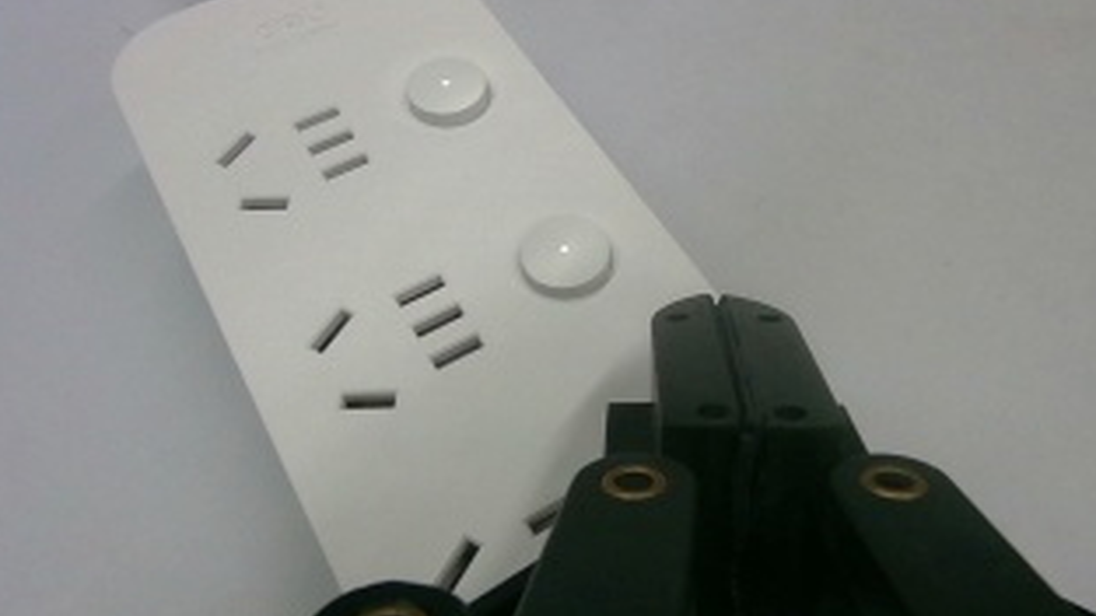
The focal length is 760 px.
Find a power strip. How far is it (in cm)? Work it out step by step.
Position in the image: (432, 253)
Endpoints: (233, 346), (615, 171)
Apparent span = √((615 − 233)² + (346 − 171)²) = 420 px
Actual span ≈ 6.6 cm
Depth = focal length × actual span / apparent span = 760 × 6.6 / 420 = 11.9 cm
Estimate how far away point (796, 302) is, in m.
0.152
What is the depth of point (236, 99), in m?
0.137
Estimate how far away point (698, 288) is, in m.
0.112
